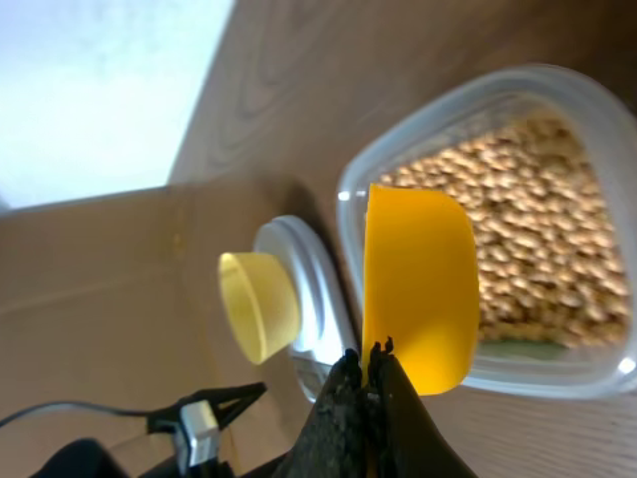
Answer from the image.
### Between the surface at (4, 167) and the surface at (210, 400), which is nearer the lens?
The surface at (210, 400).

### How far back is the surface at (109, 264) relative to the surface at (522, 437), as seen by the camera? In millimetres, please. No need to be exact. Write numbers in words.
Eight hundred eighty-one millimetres.

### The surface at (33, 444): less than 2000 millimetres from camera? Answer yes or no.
Yes.

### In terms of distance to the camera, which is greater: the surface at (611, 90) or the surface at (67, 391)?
The surface at (67, 391).

